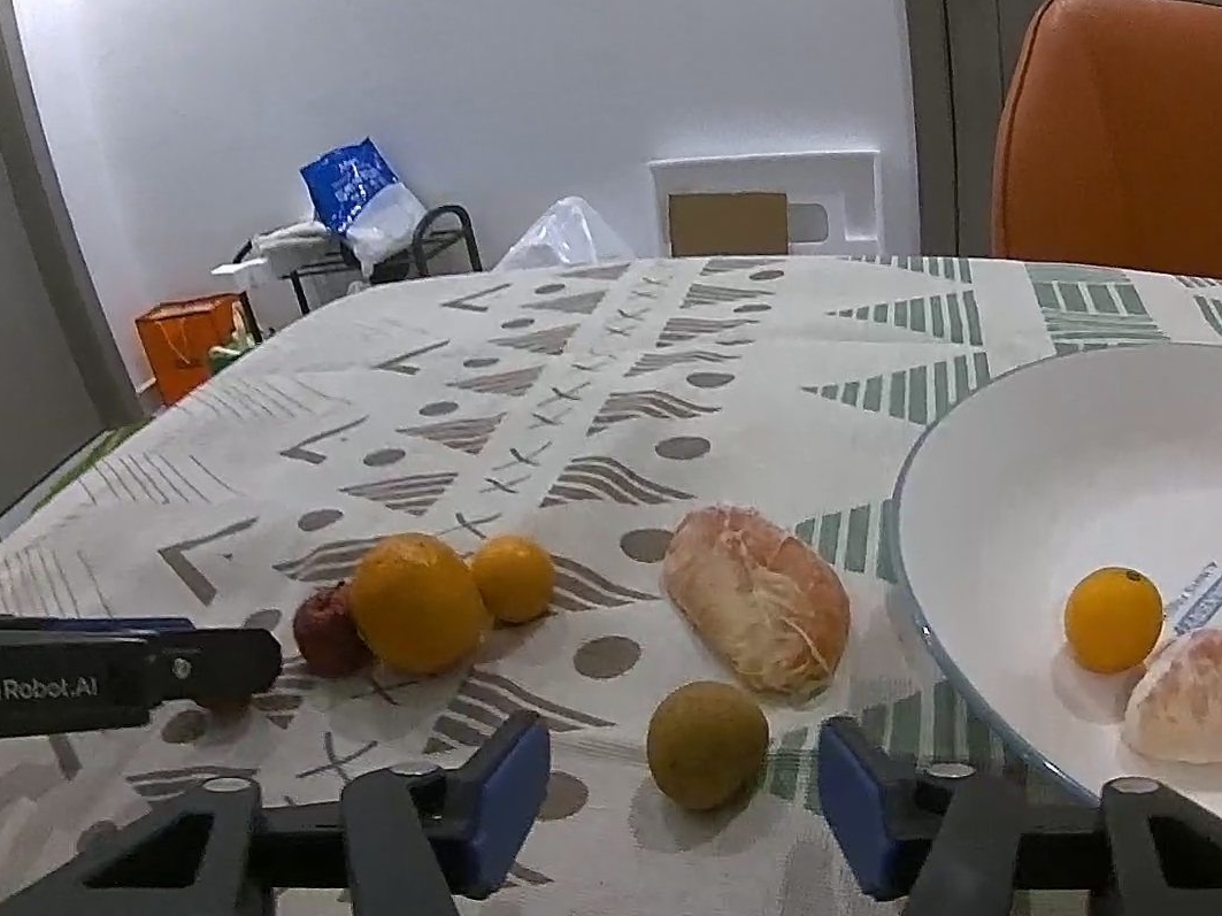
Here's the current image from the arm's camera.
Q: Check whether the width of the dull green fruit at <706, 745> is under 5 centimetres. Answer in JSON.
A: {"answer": true}
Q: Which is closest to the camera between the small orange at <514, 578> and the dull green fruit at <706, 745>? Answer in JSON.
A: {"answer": "dull green fruit"}
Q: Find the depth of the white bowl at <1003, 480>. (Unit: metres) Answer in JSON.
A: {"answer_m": 0.226}
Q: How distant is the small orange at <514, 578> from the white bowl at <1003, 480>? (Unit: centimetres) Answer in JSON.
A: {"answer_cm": 13.9}
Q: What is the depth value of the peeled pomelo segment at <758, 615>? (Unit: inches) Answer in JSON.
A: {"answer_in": 8.4}
